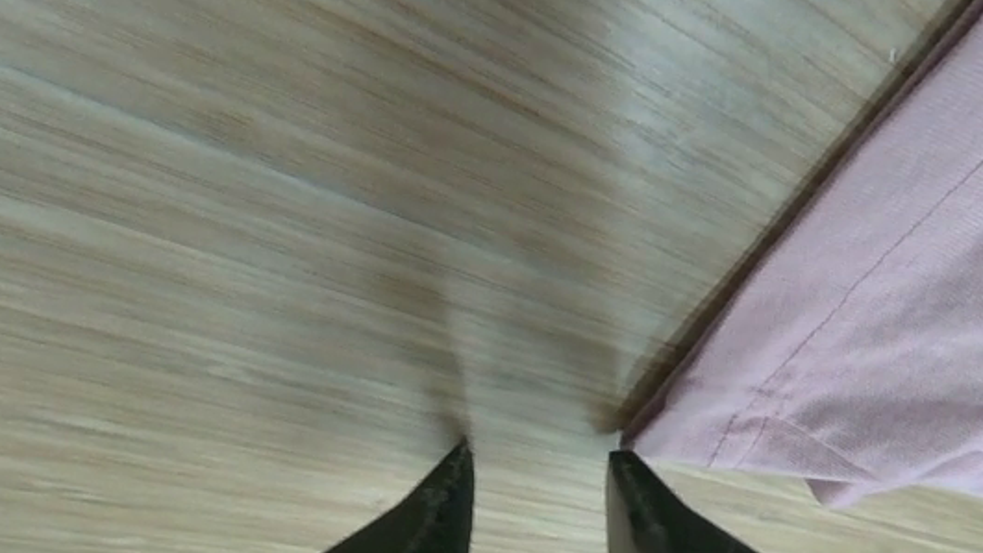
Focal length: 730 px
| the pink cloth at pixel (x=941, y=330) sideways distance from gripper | Right by 0.079 m |
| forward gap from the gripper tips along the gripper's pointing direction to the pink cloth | 0.015 m |
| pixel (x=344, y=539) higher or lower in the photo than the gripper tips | Lower |
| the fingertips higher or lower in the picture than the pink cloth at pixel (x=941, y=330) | Lower |
